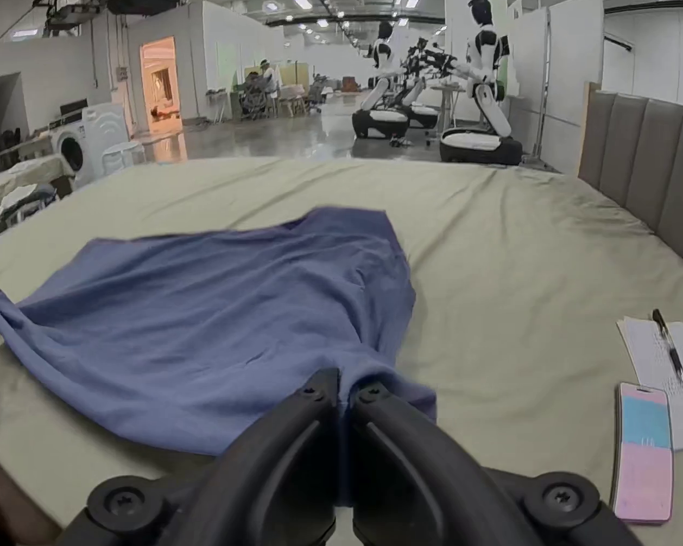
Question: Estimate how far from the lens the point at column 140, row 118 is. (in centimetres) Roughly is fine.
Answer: Approximately 625 cm

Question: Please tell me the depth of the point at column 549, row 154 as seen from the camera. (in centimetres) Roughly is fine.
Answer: Approximately 260 cm

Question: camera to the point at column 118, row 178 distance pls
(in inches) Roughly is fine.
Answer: Approximately 40 in

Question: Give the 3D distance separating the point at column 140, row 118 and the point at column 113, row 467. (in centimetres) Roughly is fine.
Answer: Approximately 889 cm

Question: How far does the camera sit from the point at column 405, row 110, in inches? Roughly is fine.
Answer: Approximately 165 in

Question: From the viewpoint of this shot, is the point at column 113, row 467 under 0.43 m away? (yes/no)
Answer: Yes

